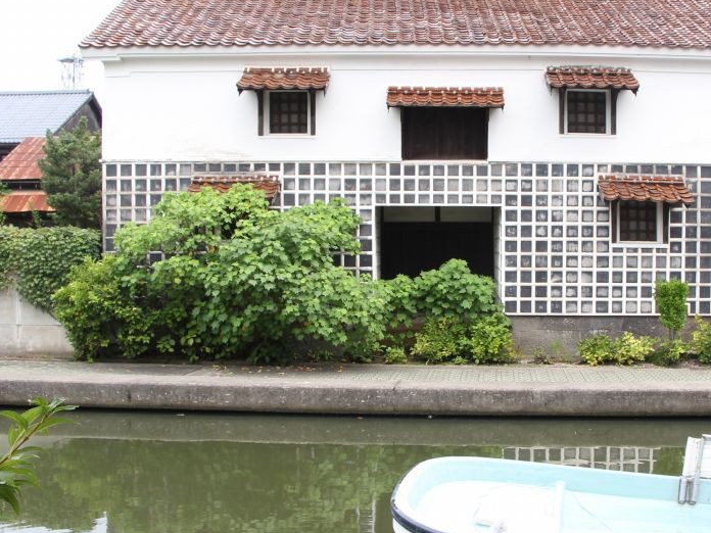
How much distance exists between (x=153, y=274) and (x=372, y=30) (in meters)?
5.34

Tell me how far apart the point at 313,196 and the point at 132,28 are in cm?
414

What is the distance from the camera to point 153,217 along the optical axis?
1395 centimetres

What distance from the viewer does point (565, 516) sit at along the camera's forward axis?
622cm

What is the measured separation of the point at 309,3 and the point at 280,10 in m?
0.64

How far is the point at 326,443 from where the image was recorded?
416 inches

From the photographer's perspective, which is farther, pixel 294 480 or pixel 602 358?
pixel 602 358

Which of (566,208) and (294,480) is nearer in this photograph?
(294,480)

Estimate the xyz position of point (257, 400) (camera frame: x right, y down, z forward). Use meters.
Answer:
(-1.23, 1.71, 11.80)

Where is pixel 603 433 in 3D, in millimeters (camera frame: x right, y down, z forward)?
(3014, 2035, 10911)

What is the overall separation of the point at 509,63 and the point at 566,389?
5.72 metres

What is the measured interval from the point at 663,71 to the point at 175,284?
328 inches

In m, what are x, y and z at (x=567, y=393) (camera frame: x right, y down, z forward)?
(2.68, 1.61, 11.35)

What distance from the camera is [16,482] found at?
292cm

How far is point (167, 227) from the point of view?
13.4 metres

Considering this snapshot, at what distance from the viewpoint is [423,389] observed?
37.6ft

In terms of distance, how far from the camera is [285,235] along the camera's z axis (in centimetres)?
1315

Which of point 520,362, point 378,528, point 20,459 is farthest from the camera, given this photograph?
point 520,362

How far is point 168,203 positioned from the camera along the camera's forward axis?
1383 cm

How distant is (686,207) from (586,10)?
4.06 meters

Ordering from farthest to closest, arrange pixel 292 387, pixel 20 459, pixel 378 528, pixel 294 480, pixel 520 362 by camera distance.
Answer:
pixel 520 362 > pixel 292 387 > pixel 294 480 > pixel 378 528 > pixel 20 459

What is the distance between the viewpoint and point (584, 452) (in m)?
10.1

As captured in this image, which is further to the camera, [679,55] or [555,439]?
[679,55]
